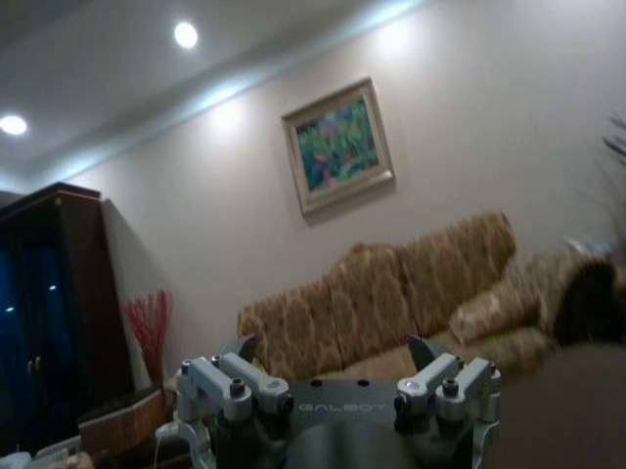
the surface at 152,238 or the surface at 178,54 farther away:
surface at 152,238
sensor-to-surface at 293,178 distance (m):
2.7
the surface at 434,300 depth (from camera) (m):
2.1
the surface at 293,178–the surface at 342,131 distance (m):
0.5
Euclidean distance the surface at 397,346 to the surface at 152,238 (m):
2.3
